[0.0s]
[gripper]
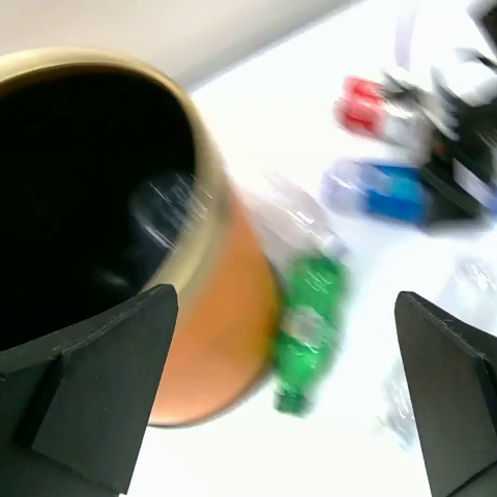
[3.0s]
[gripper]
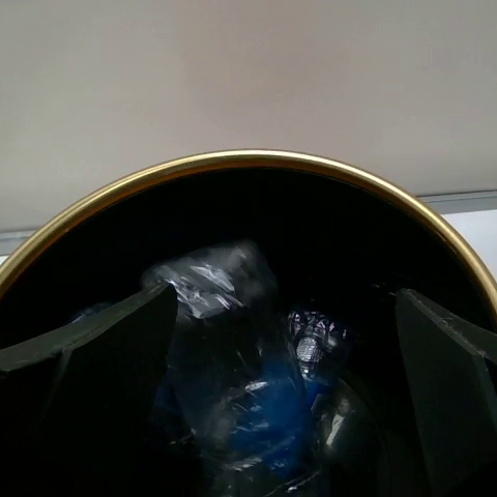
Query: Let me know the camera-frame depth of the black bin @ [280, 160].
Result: Looking through the camera, the black bin @ [280, 160] is about 219 millimetres away.
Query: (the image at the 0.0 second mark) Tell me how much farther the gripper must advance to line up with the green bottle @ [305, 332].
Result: Projected onto the approach axis, the distance from the fingertips to the green bottle @ [305, 332] comes to 101 millimetres.
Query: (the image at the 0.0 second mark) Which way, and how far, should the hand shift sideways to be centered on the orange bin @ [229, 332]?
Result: Lining my fingers up with the orange bin @ [229, 332] takes a sideways move of 46 millimetres left.
